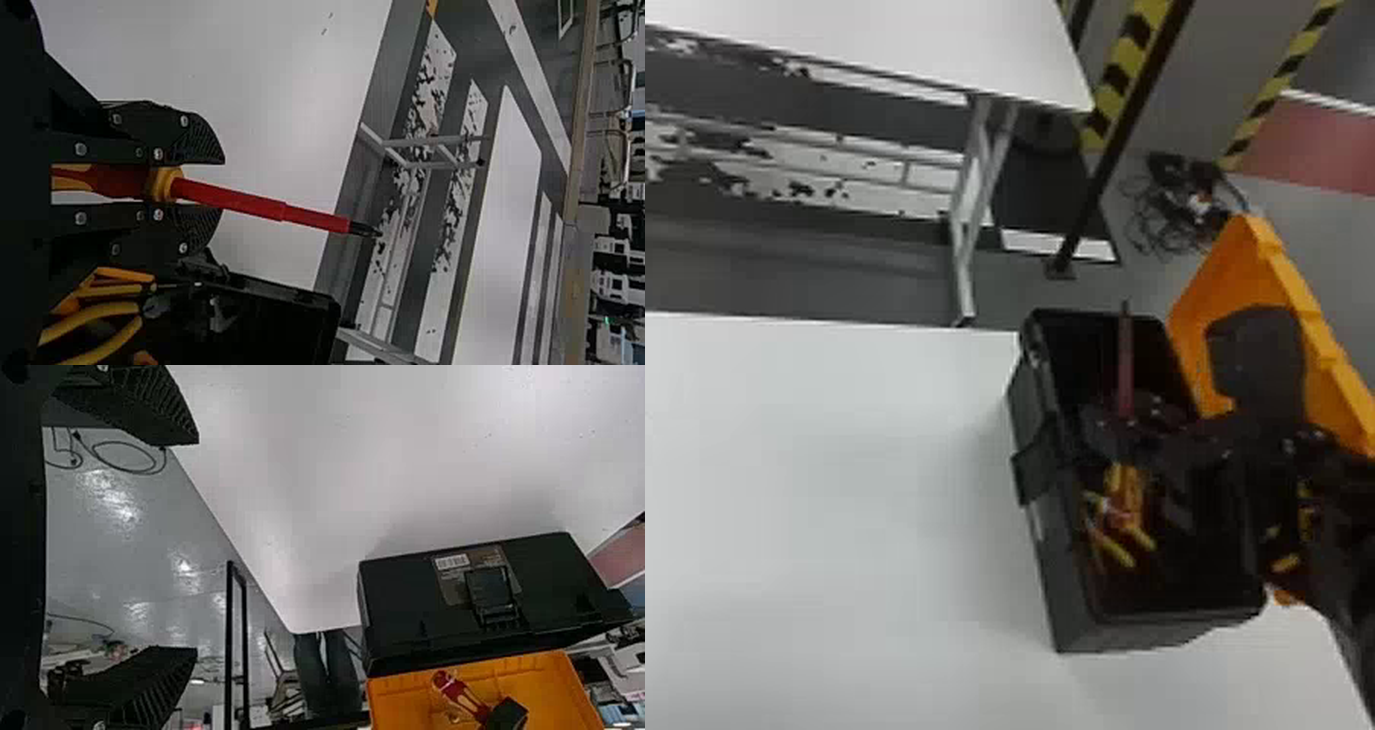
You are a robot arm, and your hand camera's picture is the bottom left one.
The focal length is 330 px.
**What's the z-distance of point (47, 452) from the camera? Round it. Tell me briefly.**
Somewhere near 113 centimetres.

**Can you tell me which is farther away, the label at pixel (502, 555) or point (616, 683)? Tell me briefly.**
Point (616, 683) is further away.

**Between the black toolbox at pixel (403, 609) and point (552, 455), which is at greater depth? Tell me briefly.**
It's the black toolbox at pixel (403, 609).

**For this image, is the barcode at pixel (450, 561) less than 110 centimetres away from the camera? (yes/no)**
yes

**How far is point (595, 576) from where the picture was taken? Round it. Tell me briefly.**
Approximately 46 centimetres.

**depth from camera for point (419, 560)
Round it. Tell me briefly.**
Its depth is about 50 centimetres.

